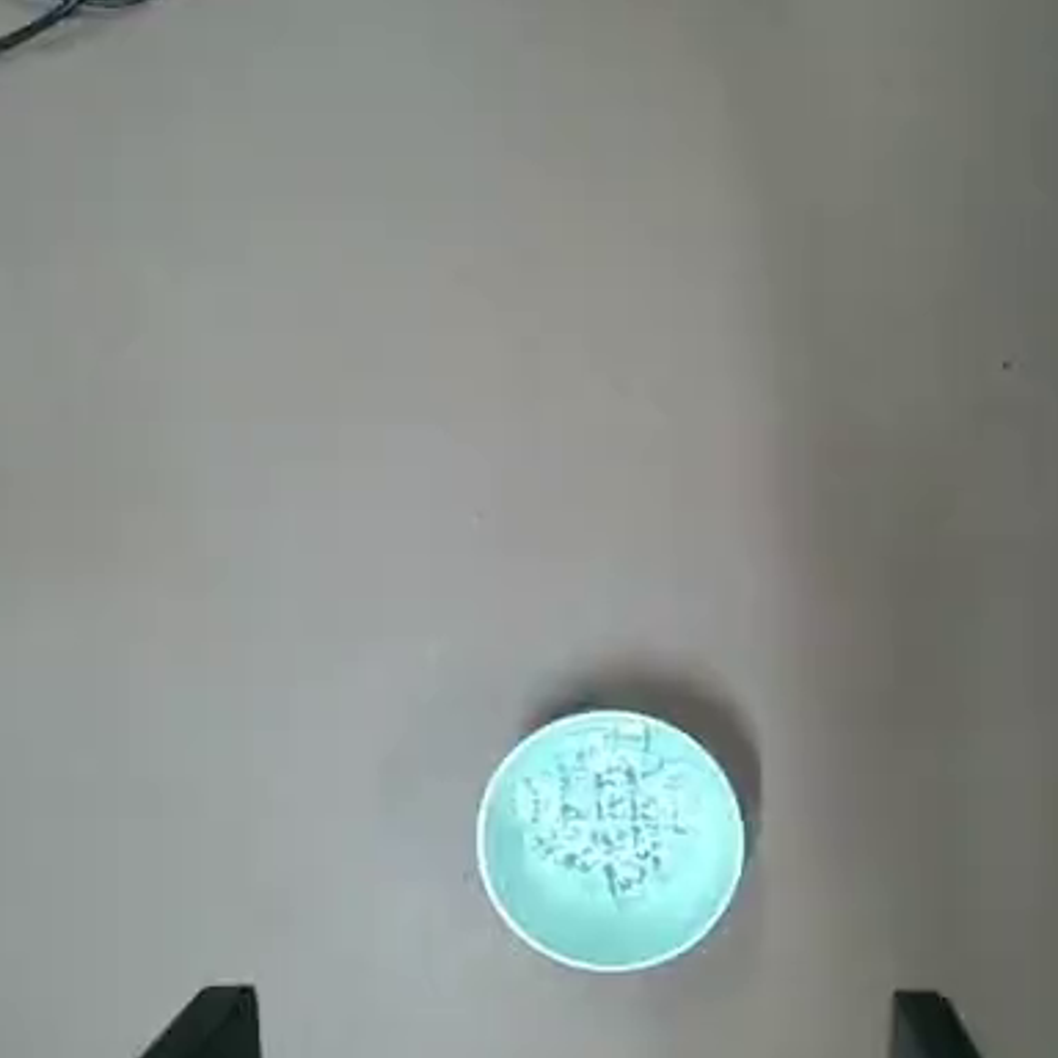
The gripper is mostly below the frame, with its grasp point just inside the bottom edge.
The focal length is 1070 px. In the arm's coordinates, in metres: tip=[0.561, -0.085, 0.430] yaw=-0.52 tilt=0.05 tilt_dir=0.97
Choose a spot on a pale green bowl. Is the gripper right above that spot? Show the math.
Pale green bowl: at (613, 822)
Where the gripper would land: (634, 690)
Gap right in the image ≈ -0.011 m
Gap up in the image ≈ -0.071 m
Image right, in the arm's axes = (cos(yaw), sin(yaw)) = (cos(-0.52), sin(-0.52)) = (0.868, -0.497)
Image up, in the arm's axes = (-sin(yaw), cos(yaw)) = (0.497, 0.868)
Move = gap right × image right + gap up × image up = -0.011 × (0.868, -0.497) + (-0.071) × (0.497, 0.868) = (-0.045, -0.056) m
Goal = tip + move = (0.561, -0.085) + (-0.045, -0.056) = (0.516, -0.141) m
Distance to move = √((-0.045)² + (-0.056)²) = 0.072 m
Lined up (within 0.02 m)? 0.072 ≥ 0.02, so no
